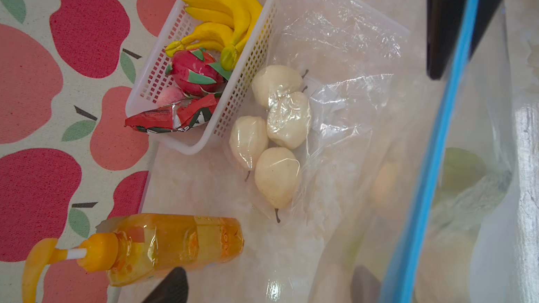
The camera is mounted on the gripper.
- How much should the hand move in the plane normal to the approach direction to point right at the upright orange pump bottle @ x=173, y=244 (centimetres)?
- Shift 12.1 centimetres to the left and 14.3 centimetres down.
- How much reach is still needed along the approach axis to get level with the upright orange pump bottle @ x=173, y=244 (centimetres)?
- Approx. 14.2 centimetres.
